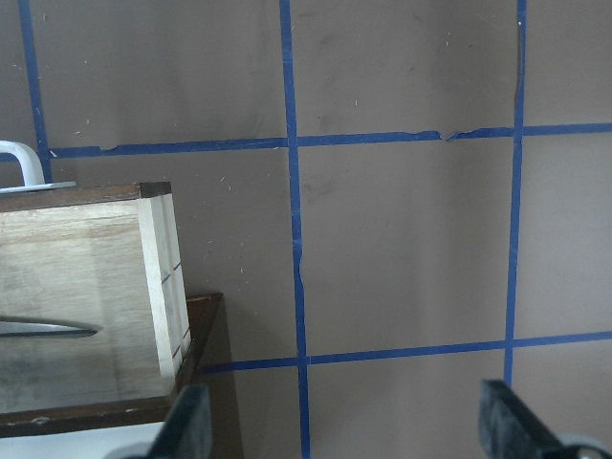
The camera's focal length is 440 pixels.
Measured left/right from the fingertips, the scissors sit 9.0 inches to the left.
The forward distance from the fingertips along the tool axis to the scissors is 6.2 inches.
